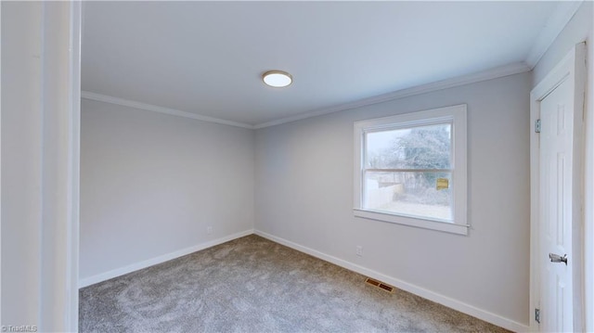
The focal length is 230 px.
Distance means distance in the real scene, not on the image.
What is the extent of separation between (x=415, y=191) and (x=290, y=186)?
1938 millimetres

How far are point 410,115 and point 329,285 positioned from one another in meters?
2.13

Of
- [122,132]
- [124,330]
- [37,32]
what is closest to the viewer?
[37,32]

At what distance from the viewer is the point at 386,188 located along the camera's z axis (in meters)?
2.79

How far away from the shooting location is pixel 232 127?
13.5 feet

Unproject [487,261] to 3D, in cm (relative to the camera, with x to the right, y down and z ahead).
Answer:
(173, 86, 206)

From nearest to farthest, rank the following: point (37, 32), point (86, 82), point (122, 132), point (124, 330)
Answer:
point (37, 32)
point (124, 330)
point (86, 82)
point (122, 132)

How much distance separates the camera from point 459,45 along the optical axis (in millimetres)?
1649

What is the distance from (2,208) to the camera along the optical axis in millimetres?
241

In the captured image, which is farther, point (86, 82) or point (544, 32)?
point (86, 82)

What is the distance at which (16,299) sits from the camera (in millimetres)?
249

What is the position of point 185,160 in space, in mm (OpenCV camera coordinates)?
(-1715, -85, 3492)

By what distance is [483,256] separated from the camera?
208cm

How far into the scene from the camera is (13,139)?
0.81ft

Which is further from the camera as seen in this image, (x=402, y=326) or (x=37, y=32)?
(x=402, y=326)

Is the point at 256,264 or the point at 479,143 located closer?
the point at 479,143

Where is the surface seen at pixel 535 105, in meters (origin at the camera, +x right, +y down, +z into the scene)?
(1.86, -0.48, 1.77)

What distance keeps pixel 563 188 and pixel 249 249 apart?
351cm

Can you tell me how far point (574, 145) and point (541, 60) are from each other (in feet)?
3.03

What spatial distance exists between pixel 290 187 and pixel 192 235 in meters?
1.71

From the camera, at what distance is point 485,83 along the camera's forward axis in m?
2.07

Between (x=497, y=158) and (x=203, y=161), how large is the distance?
3706 millimetres

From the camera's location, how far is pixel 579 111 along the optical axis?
114cm
